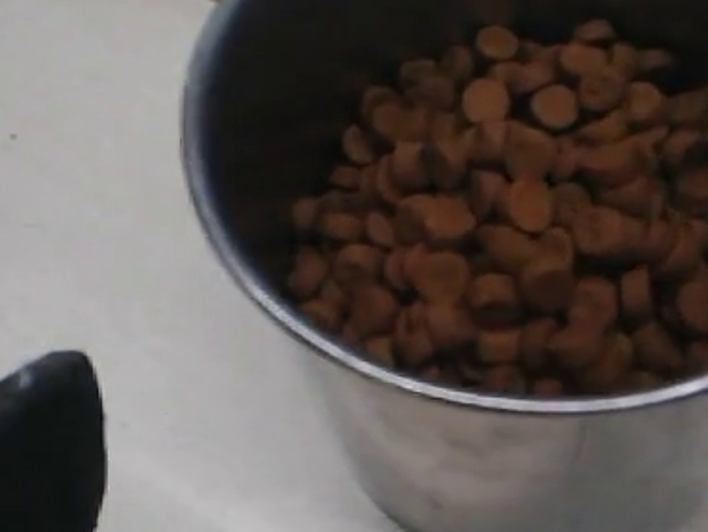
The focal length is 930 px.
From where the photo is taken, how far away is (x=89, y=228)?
20.7 cm

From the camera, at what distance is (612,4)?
0.468ft

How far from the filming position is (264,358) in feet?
0.604

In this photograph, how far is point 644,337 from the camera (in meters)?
0.127

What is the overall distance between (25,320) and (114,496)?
0.146ft

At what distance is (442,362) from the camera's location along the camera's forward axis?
0.422 feet

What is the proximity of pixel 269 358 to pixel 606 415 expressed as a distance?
104 mm

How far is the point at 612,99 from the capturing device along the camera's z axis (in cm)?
13.8

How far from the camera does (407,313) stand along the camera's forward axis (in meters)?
0.132

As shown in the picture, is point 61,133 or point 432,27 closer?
point 432,27

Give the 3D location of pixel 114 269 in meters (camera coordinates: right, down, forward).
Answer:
(-0.050, 0.001, 0.200)

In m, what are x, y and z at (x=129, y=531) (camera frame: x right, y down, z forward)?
(-0.039, 0.046, 0.171)

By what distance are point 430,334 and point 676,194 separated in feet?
0.140

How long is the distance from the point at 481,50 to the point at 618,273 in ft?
0.147

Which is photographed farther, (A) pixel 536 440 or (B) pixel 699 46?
(B) pixel 699 46

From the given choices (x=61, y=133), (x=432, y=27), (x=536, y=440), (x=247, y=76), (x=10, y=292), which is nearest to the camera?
(x=536, y=440)

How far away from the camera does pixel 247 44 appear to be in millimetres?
125

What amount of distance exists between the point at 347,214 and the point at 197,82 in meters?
0.039

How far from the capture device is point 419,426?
104 millimetres

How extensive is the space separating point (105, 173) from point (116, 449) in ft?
0.217

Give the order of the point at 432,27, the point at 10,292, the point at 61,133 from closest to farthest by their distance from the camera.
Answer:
the point at 432,27 < the point at 10,292 < the point at 61,133

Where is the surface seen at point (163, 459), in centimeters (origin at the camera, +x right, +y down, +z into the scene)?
(-3.4, 3.5, 17.7)

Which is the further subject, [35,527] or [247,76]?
[247,76]
